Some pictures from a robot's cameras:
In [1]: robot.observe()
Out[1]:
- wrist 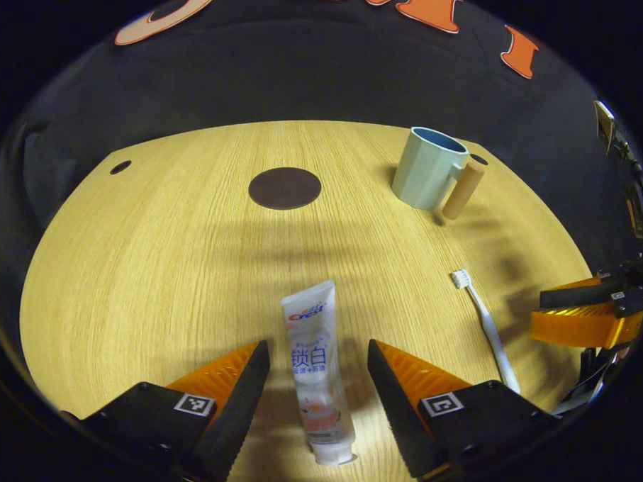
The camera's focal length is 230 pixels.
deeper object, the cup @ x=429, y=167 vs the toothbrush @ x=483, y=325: cup
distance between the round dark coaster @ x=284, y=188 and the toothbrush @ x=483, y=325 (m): 0.304
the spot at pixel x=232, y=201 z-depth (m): 0.262
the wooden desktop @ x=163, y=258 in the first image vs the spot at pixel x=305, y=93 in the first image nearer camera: wooden desktop @ x=163, y=258 in the first image
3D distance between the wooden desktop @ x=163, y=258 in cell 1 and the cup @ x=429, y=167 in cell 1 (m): 0.326
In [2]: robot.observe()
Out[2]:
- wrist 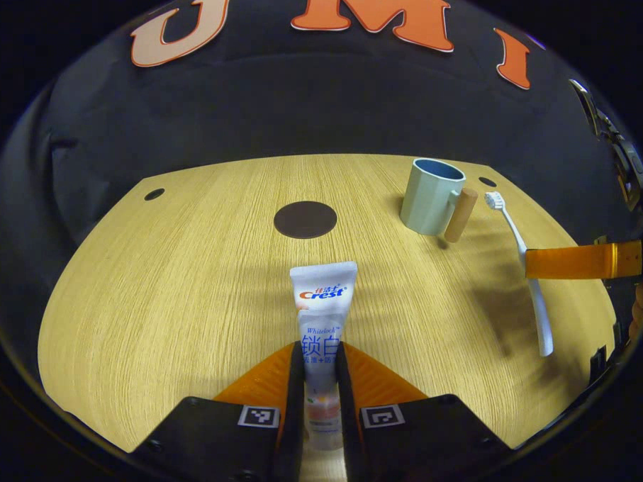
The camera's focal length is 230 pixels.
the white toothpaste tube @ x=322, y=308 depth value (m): 0.126
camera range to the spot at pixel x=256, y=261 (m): 0.275
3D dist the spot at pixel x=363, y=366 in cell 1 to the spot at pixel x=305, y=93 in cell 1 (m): 0.569
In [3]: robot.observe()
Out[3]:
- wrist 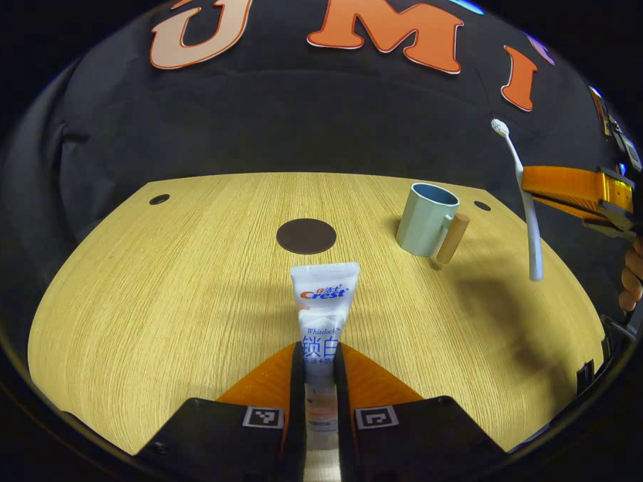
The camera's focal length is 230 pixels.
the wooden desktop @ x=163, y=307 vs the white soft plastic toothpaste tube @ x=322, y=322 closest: white soft plastic toothpaste tube
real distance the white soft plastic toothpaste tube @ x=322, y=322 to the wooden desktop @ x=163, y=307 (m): 0.221
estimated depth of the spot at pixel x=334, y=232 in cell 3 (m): 0.377
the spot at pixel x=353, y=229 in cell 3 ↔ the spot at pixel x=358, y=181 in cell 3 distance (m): 0.254
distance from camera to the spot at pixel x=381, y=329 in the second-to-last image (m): 0.206
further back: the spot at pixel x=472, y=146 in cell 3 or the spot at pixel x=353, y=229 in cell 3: spot at pixel x=472, y=146 in cell 3
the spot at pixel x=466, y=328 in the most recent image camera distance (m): 0.229
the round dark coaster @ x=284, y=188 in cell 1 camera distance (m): 0.285
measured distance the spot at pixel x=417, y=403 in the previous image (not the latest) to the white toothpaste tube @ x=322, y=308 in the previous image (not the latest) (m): 0.081
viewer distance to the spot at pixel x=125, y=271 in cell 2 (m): 0.246
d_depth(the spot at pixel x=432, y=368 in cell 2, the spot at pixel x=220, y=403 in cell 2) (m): 0.106
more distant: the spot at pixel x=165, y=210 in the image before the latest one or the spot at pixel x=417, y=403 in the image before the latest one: spot at pixel x=165, y=210 in the image before the latest one
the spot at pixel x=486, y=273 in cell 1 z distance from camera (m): 0.226
